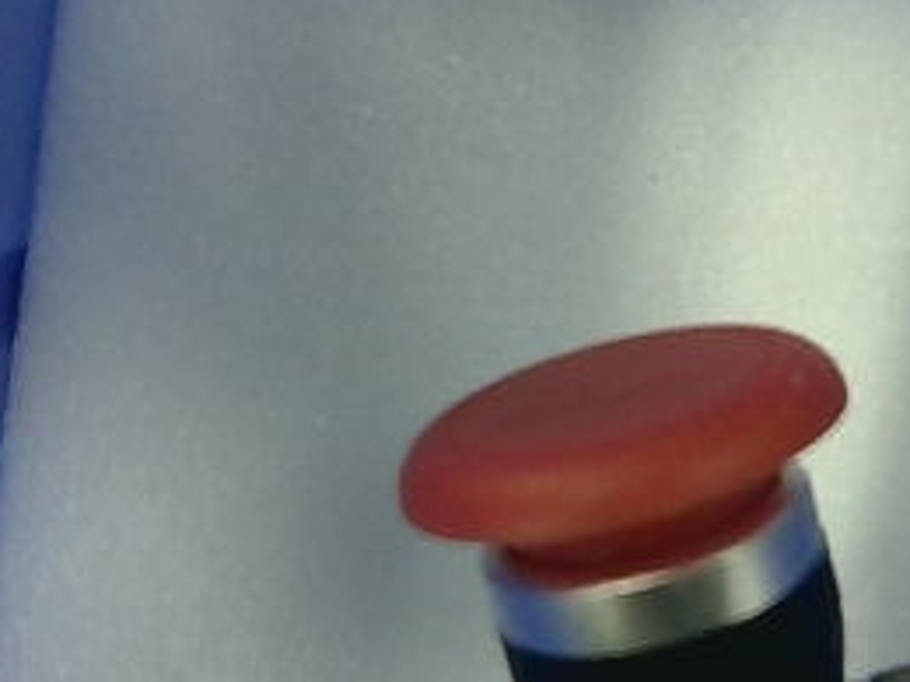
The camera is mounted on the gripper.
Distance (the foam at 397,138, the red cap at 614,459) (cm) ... 7.6
